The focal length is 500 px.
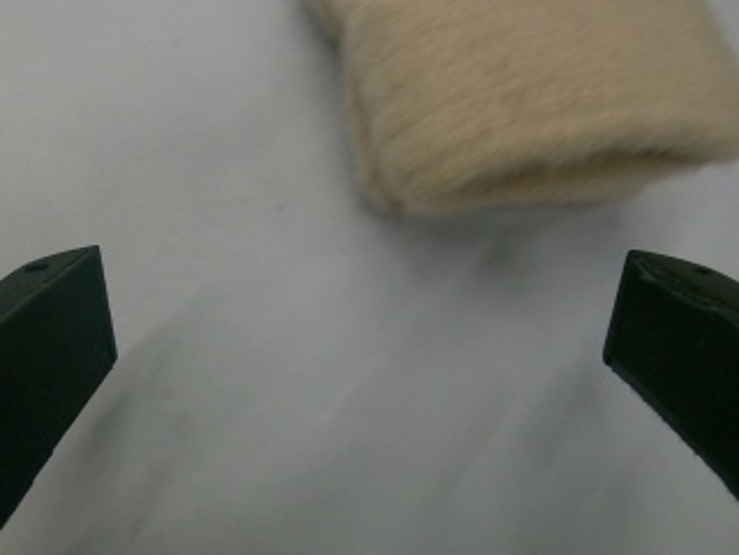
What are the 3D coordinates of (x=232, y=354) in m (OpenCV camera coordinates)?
(-0.031, 0.017, 0.109)

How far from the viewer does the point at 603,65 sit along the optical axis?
97 mm

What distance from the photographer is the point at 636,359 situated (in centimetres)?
8.1

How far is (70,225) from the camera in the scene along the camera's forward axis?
0.12m

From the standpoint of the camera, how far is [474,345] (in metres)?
0.12

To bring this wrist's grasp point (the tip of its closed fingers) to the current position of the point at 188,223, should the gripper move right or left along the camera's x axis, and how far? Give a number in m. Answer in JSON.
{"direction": "left", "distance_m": 0.045}

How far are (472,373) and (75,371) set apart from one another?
0.264ft

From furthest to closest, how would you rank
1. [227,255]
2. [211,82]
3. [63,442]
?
[211,82], [227,255], [63,442]

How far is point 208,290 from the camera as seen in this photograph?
0.374ft

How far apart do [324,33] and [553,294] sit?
0.332 feet

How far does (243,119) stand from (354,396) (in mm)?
80

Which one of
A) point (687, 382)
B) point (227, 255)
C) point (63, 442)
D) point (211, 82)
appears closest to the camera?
point (687, 382)

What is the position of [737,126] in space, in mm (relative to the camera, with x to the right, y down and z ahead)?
(73, -30, 105)

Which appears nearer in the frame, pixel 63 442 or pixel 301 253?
pixel 63 442

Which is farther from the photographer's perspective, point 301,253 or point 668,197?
point 668,197

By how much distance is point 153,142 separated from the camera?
12.8 centimetres

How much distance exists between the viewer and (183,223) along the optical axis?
120mm

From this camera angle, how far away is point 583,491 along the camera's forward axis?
0.11 metres

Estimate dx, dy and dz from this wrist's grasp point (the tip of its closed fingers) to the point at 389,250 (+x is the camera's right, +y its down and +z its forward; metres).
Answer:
(0.004, -0.009, 0.013)

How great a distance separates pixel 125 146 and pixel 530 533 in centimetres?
13.1

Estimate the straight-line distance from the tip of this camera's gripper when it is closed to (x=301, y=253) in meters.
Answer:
0.02

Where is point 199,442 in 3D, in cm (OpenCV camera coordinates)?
(-3.5, 3.4, 10.1)

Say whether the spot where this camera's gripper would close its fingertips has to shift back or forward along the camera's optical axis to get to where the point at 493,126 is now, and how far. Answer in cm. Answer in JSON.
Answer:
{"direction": "back", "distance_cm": 1.8}

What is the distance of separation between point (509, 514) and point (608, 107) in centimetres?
8.1

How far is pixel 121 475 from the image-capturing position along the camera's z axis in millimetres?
96

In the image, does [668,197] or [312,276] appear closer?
[312,276]

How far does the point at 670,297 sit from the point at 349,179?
0.265ft
